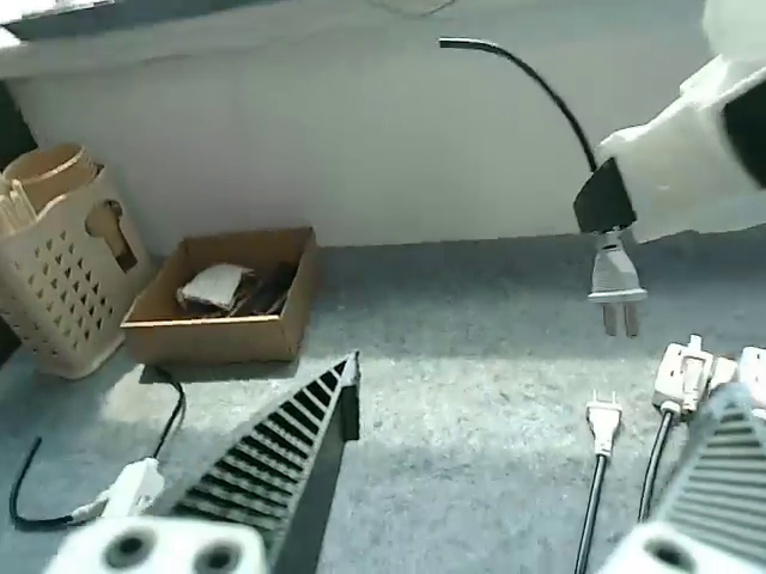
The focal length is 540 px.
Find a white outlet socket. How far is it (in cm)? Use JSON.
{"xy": [685, 374], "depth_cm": 36.9}
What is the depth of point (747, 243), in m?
0.51
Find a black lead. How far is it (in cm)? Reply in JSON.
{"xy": [180, 414], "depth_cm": 44.6}
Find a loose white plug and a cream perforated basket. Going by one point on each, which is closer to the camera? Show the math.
Loose white plug: pixel (601, 421), depth ≈ 36.9 cm
Cream perforated basket: pixel (60, 275), depth ≈ 47.6 cm
Depths: 36.9 < 47.6
Closer to the camera: loose white plug
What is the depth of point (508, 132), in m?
0.52
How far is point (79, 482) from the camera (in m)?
0.41
